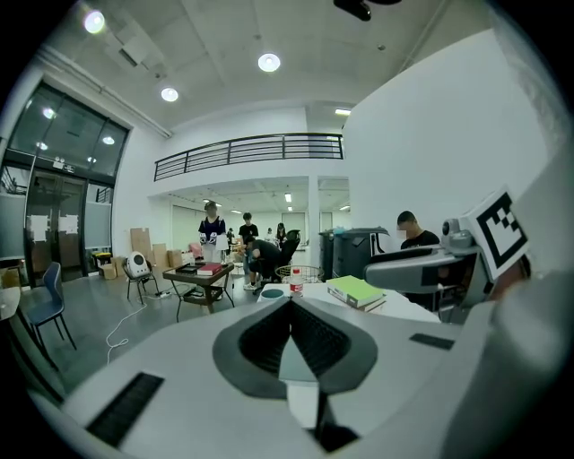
depth to the surface at (169, 168) = 12 ft
farther from viewpoint the surface at (378, 143) vs the surface at (300, 124) = the surface at (300, 124)
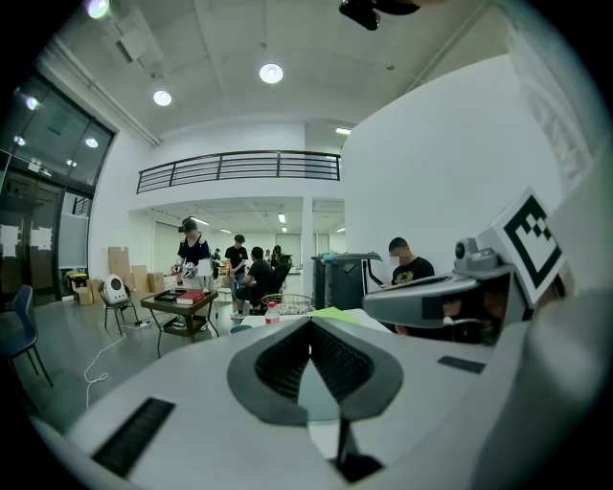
depth to the surface at (217, 209) = 13 ft
farther from viewpoint the surface at (414, 164) vs the surface at (222, 314) = the surface at (222, 314)
